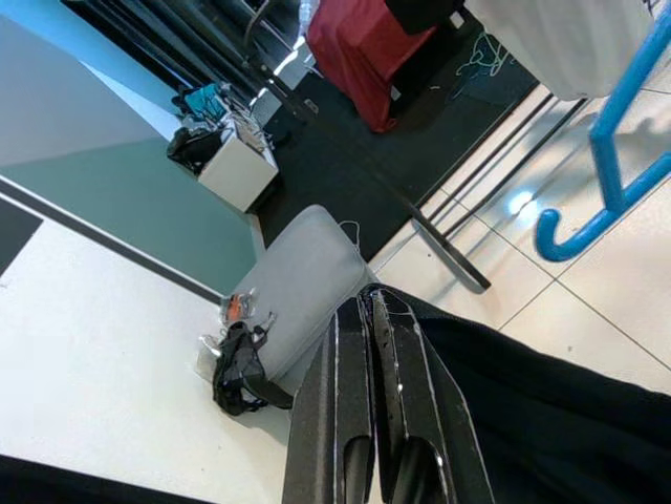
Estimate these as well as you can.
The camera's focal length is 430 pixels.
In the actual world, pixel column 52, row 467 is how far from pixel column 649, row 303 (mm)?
1278 mm
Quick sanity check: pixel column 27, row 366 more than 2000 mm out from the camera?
No
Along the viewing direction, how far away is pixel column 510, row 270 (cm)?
124.6 cm
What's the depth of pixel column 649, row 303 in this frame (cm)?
94.1 cm
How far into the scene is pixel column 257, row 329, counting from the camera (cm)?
124.5 cm
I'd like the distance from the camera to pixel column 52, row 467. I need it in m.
0.794 m
